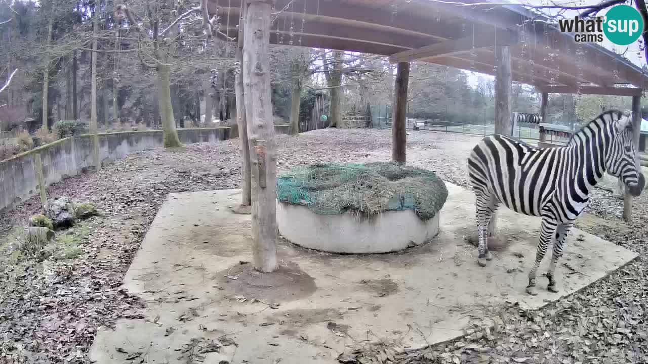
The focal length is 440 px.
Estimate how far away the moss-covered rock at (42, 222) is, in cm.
665.6
